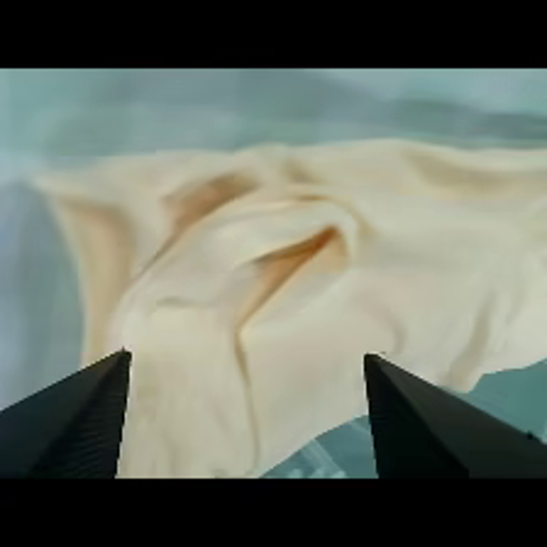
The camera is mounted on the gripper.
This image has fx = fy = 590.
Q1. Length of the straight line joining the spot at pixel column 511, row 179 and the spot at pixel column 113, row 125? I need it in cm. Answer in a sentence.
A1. distance from the spot at pixel column 511, row 179 to the spot at pixel column 113, row 125 is roughly 22.0 centimeters

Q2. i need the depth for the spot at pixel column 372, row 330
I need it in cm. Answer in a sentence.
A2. In this image, the depth of the spot at pixel column 372, row 330 is roughly 32.3 centimeters.

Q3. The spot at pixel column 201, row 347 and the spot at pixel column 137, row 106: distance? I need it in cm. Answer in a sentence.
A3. distance from the spot at pixel column 201, row 347 to the spot at pixel column 137, row 106 is roughly 11.4 centimeters

